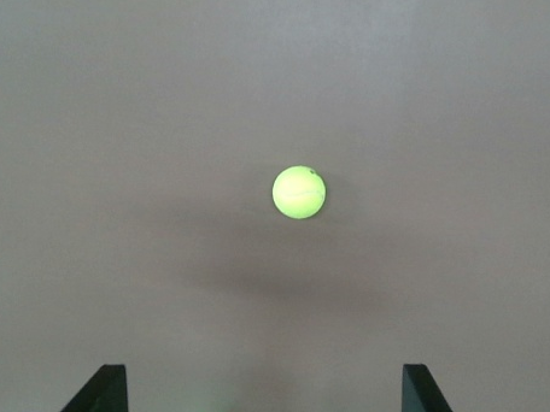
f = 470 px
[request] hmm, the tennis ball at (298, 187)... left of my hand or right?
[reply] Right.
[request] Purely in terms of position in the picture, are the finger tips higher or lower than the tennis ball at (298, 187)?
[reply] Lower.
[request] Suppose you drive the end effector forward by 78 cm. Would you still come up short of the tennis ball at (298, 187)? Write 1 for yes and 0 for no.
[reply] 0
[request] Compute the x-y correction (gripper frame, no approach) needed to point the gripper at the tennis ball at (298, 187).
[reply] Right 1.3 cm and up 3.6 cm.
